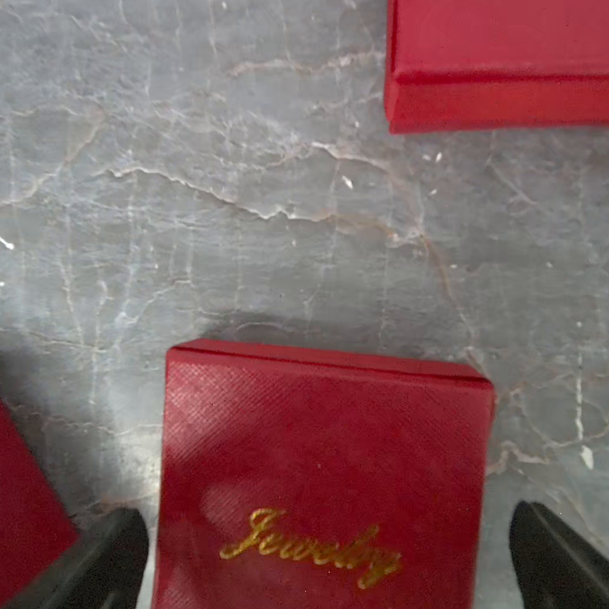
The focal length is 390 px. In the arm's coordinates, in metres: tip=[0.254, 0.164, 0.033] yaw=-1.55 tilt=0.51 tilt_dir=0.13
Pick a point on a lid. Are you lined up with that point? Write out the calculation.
Lid: at (326, 426)
Where the gripper would land: (331, 518)
Error right in the picture ≈ -0.002 m
Error up in the picture ≈ 0.021 m
Picture right, in the arm's axes = (cos(yaw), sin(yaw)) = (cos(-1.55), sin(-1.55)) = (0.021, -1.000)
Picture up, in the arm's axes = (-sin(yaw), cos(yaw)) = (1.000, 0.021)
Move = error right · picture right + error up · picture up = -0.002 · (0.021, -1.000) + 0.021 · (1.000, 0.021) = (0.021, 0.002) m
Goal = tip + move = (0.254, 0.164) + (0.021, 0.002) = (0.275, 0.166) m
Distance to move = √(0.021² + 0.002²) = 0.021 m
Lined up (within 0.02 m)? 0.021 ≥ 0.02, so no
